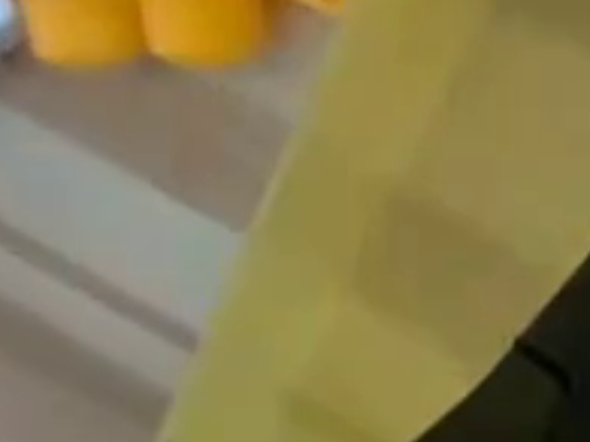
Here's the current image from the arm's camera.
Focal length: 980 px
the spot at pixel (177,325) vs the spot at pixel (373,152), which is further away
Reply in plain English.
My answer is the spot at pixel (177,325).
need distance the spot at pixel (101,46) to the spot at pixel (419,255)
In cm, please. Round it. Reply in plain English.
It comes to 9 cm.
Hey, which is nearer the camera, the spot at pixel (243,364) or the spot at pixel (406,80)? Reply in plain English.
The spot at pixel (406,80) is closer to the camera.
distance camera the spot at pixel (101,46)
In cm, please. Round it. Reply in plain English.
Around 25 cm.
